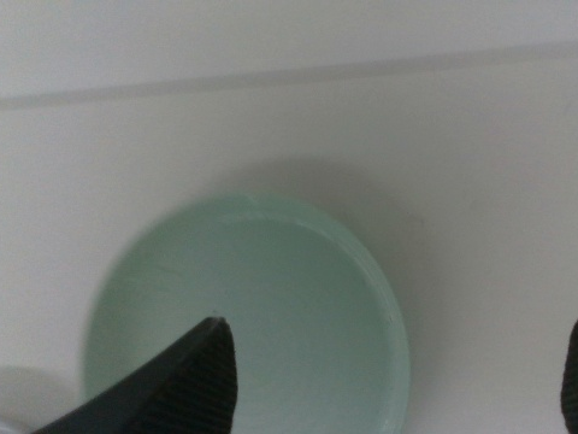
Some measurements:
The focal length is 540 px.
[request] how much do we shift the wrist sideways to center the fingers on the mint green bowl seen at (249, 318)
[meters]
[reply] 0.076 meters to the left
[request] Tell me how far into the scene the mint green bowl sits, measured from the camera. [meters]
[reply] ~0.322 meters
